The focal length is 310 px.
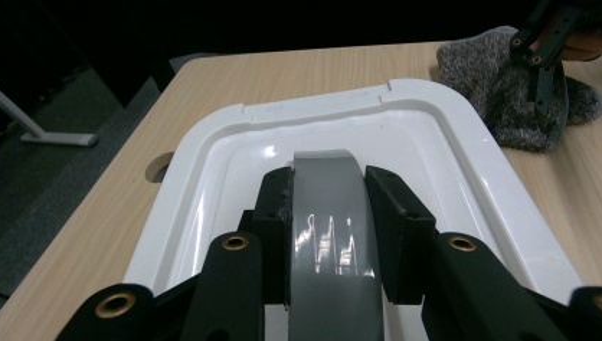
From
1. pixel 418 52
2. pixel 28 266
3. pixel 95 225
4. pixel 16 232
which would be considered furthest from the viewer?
pixel 16 232

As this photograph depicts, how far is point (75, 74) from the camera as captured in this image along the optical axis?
2136 millimetres

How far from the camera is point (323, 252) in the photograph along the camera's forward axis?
0.245 ft

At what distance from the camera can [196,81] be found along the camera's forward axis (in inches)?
19.59

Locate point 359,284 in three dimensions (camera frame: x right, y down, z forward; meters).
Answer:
(0.013, 0.026, 0.072)

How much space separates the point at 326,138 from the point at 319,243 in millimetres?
103

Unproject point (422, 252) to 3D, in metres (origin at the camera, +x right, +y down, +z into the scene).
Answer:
(0.028, 0.019, 0.071)

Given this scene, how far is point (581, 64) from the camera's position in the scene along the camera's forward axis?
0.365m

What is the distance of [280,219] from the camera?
0.233 ft

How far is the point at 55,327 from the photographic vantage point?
271 millimetres

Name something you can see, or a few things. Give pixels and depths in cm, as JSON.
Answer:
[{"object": "grey woolly cloth", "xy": [499, 85], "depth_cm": 30.4}]

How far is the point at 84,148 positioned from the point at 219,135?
1738 millimetres

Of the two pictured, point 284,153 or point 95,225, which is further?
point 95,225

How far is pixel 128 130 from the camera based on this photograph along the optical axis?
1.604m

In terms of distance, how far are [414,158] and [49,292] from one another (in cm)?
34.9

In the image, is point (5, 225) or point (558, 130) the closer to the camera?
point (558, 130)

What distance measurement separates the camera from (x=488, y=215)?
0.108 meters

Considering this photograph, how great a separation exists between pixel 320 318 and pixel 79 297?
31.4 centimetres
